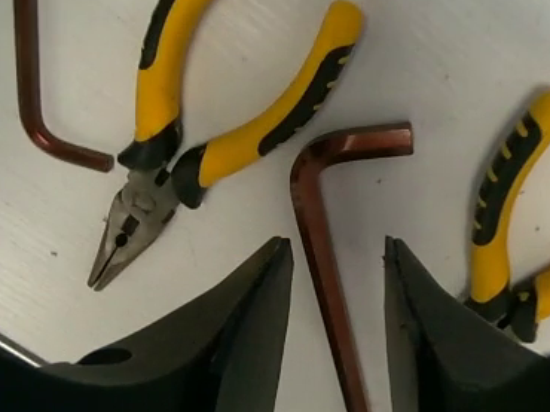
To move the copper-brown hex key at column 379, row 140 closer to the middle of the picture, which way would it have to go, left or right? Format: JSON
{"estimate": "left"}

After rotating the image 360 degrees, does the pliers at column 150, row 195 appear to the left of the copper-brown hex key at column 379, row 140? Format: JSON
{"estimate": "yes"}

